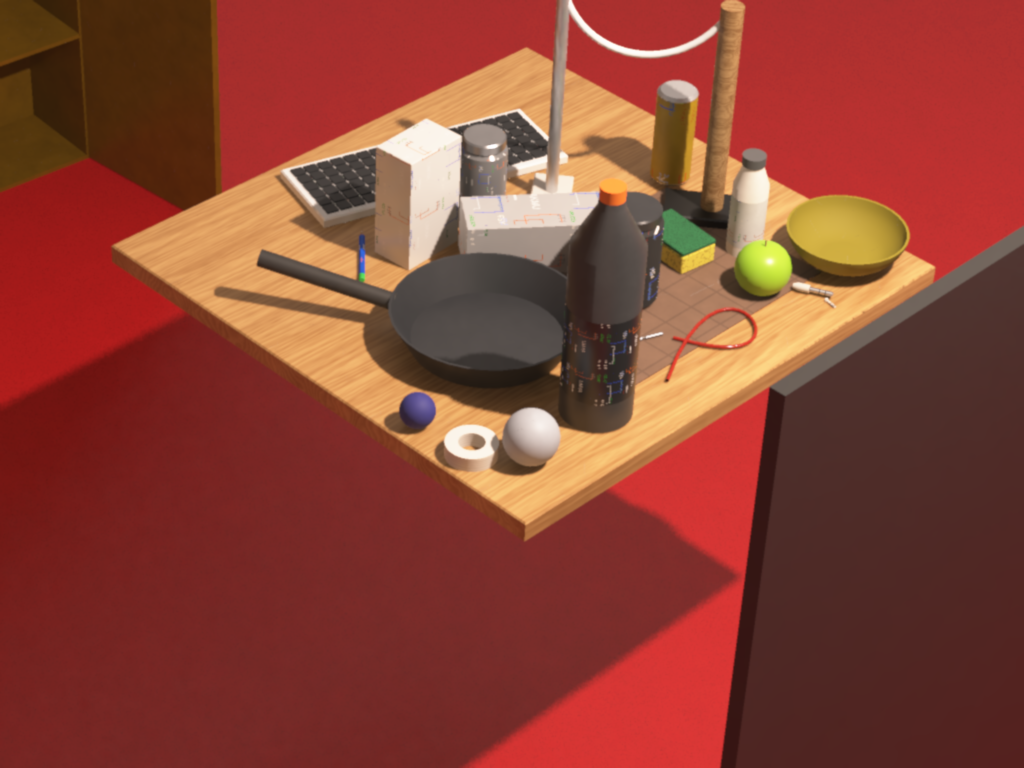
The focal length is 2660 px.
What distance separates the ball at x=417, y=410 from the camera? Roughly is fine.
303 centimetres
From the camera's point of view, which is nearer: pixel x=915, y=444 or the can at x=674, y=133?
pixel x=915, y=444
Checking: how far is the bowl at x=847, y=234 from my camera right now? Roughly is fine.
340 centimetres
farther from camera: pixel x=791, y=527 or pixel x=494, y=188?
pixel x=494, y=188
the depth at pixel x=178, y=492? Roughly is fine.
417 centimetres
how far away is pixel x=542, y=193 from the camera in this shot
Roughly is fine.
344 centimetres
